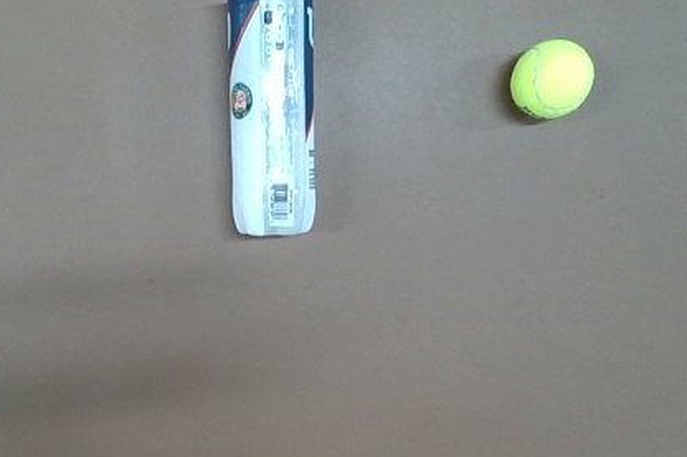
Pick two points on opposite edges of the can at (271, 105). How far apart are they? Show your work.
Real size ≈ 7.0 cm
Edge pixels: (230, 107), (313, 105)
Apparent size = √((313 − 230)² + (107 − 105)²) = 83 px
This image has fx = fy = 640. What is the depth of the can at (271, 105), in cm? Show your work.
Distance from the camera = focal length × real size / apparent size = 640 × 7.0 / 83 = 54.0 cm
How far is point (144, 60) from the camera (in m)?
0.592
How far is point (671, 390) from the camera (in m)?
0.664
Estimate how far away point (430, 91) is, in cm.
59.7
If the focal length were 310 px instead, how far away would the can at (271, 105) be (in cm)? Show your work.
Distance from the camera = focal length × real size / apparent size = 310 × 7.0 / 83 = 26.1 cm
